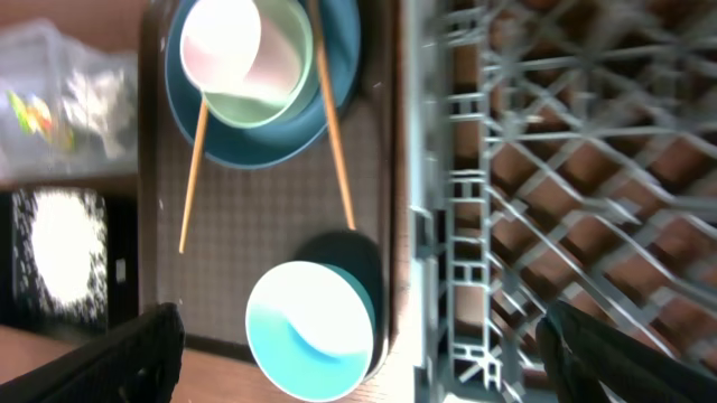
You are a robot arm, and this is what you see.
[request] Checking: how far is pixel [222, 20] from my camera right now, in cm?
[reply] 28.1
[request] Find the distance between pixel [417, 116] and the camera. Report lengths in cm.
[reply] 21.7
[request] Which is closer to where the photo was taken from, pixel [417, 80] or pixel [273, 234]?
[reply] pixel [417, 80]
[request] Looking at this photo, what's the depth of pixel [55, 287], in cm?
[reply] 50.0
